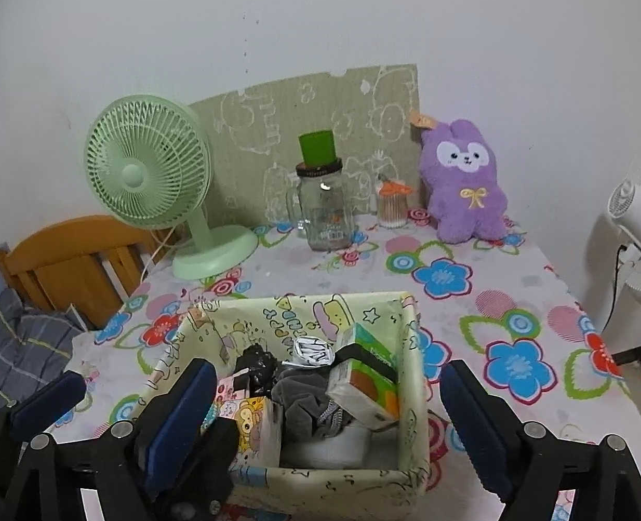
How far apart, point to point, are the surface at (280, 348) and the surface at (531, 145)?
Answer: The actual distance between the surface at (280, 348) and the surface at (531, 145) is close to 60.5 cm.
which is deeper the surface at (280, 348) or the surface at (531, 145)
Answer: Between the surface at (280, 348) and the surface at (531, 145), the more distant from the lens is the surface at (531, 145).
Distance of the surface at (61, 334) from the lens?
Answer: The surface at (61, 334) sits 72.8 cm from the camera.
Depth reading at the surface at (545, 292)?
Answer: The depth of the surface at (545, 292) is 34.5 cm.
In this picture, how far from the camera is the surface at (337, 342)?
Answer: The surface at (337, 342) has a depth from the camera of 26.9 cm.
